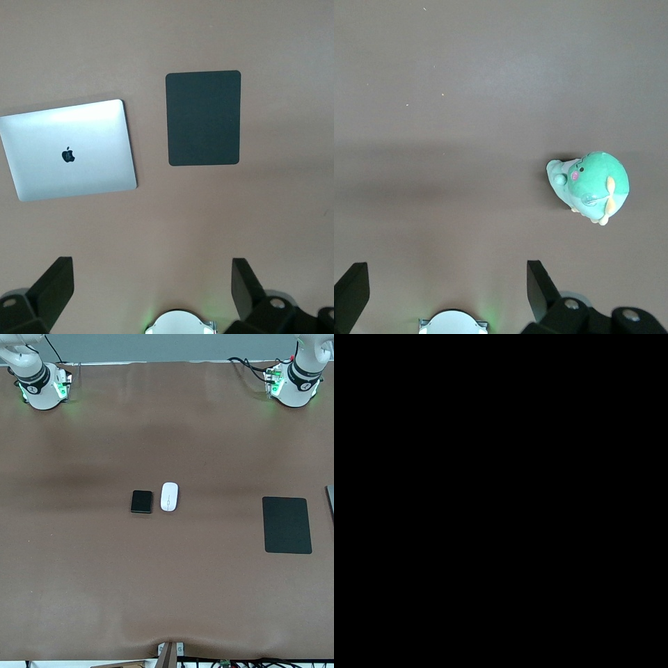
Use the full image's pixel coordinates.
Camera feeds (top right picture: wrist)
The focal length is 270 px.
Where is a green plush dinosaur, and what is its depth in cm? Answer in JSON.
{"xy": [588, 185], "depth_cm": 46.8}
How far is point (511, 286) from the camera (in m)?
0.707
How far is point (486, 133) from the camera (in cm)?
61.9
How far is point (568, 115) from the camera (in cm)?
60.6
